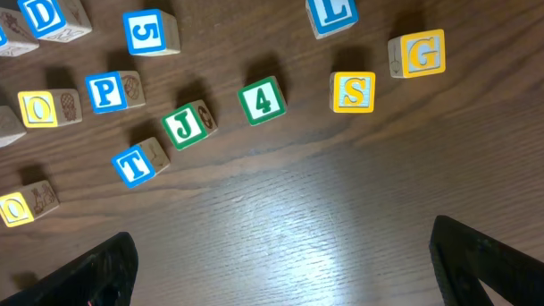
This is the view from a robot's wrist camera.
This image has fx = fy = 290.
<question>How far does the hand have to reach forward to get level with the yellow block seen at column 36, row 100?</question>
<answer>156 mm in the pointing direction.</answer>
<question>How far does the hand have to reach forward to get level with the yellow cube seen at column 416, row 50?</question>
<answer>143 mm in the pointing direction.</answer>
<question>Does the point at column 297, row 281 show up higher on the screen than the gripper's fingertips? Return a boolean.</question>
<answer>False.</answer>
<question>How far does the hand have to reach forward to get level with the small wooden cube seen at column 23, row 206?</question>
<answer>140 mm in the pointing direction.</answer>
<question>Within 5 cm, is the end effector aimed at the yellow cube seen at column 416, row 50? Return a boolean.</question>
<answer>false</answer>
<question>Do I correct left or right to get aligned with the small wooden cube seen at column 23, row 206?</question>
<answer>Left!</answer>
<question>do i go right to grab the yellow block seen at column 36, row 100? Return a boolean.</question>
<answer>false</answer>
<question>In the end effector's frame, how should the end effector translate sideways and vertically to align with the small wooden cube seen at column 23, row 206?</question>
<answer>It's 228 mm to the left and 89 mm down in the gripper's frame.</answer>
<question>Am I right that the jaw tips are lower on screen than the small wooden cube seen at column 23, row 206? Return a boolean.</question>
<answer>True.</answer>
